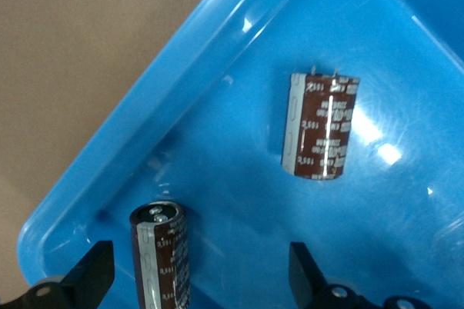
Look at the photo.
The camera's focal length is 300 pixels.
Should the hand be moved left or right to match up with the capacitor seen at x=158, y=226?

left

